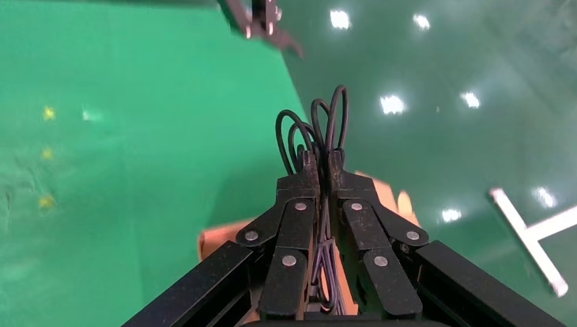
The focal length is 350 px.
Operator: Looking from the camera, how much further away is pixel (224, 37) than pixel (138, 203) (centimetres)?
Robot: 21.5 centimetres.
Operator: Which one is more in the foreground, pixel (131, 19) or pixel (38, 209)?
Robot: Pixel (38, 209).
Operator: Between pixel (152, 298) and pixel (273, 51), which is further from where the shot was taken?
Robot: Pixel (273, 51).
